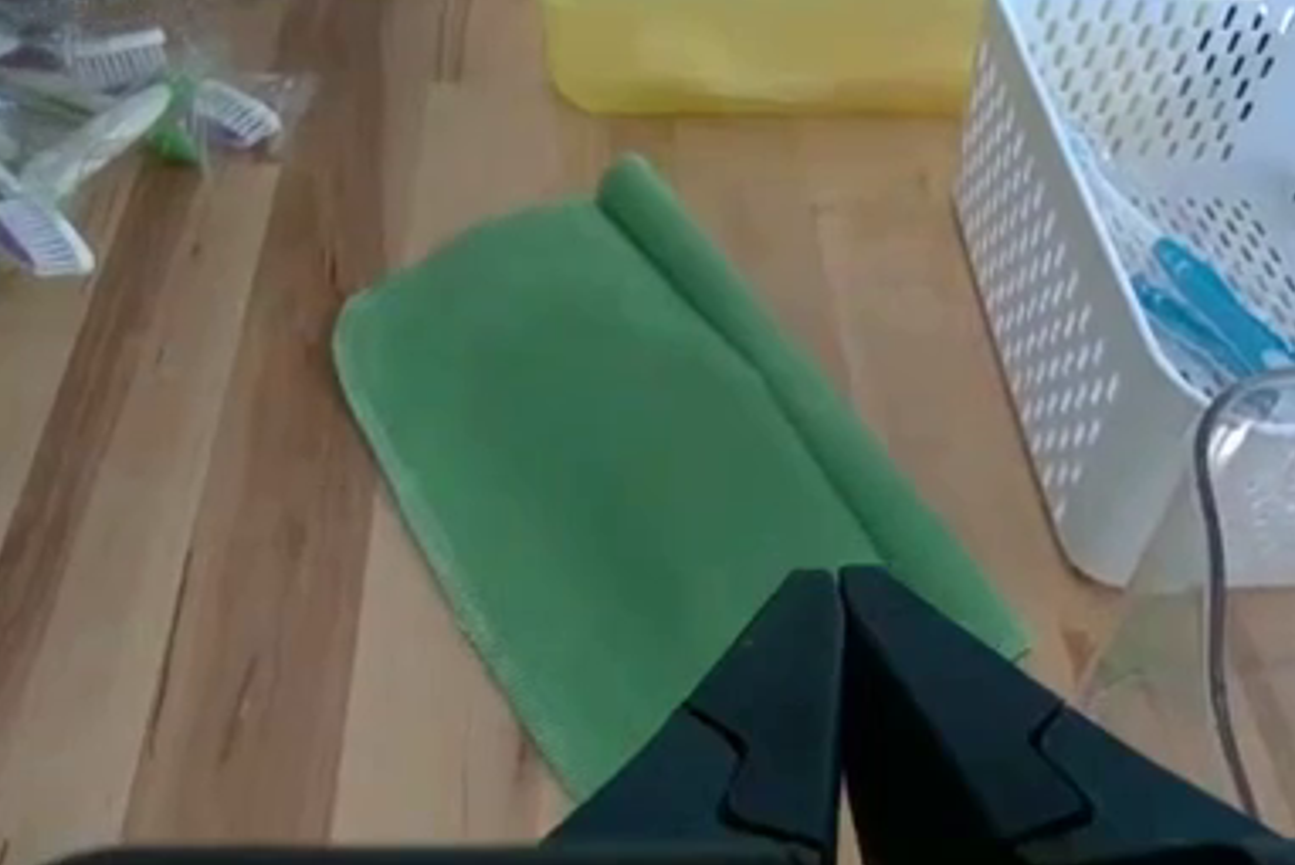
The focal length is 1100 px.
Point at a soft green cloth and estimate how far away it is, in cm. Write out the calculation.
Location: (632, 463)
Edge pixels: (456, 606), (831, 393)
Size in the image = √((831 - 456)² + (606 - 393)²) = 431 px
Real size ≈ 11.3 cm
Depth = focal length · real size / size in the image = 1100 · 11.3 / 431 = 28.8 cm
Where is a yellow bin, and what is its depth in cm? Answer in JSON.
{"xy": [706, 22], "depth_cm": 37.1}
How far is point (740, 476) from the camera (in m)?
0.290
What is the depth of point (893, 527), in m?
0.285
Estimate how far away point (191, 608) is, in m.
0.262
